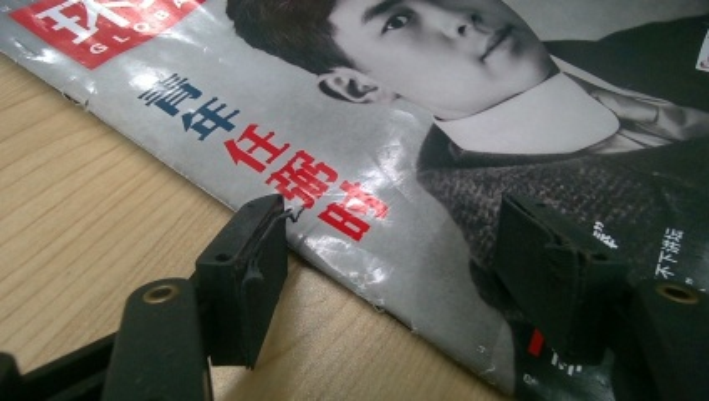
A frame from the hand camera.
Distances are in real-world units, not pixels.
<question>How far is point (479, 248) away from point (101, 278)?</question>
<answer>11.0cm</answer>
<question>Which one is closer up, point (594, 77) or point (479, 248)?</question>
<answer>point (479, 248)</answer>
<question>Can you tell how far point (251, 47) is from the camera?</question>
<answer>14.5cm</answer>
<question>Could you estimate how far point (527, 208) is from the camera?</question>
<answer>8.3cm</answer>
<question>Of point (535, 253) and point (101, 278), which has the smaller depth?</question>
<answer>point (535, 253)</answer>
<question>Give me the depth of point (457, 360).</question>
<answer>9.5cm</answer>
